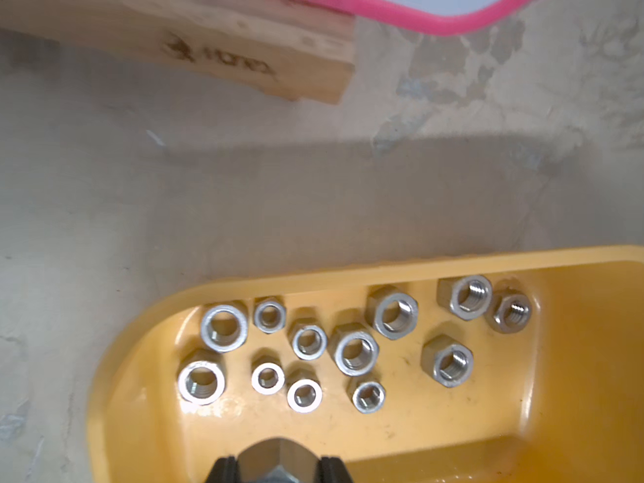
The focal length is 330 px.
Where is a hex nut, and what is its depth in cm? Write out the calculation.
Location: (464, 296)
Endpoints: (437, 301), (492, 295)
Apparent size = √((492 − 437)² + (301 − 295)²) = 55 px
Physical size ≈ 2.8 cm
Distance from the camera = focal length × physical size / apparent size = 330 × 2.8 / 55 = 16.8 cm
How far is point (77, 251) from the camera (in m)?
0.157
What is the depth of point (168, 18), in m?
0.092
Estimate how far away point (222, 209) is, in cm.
16.2
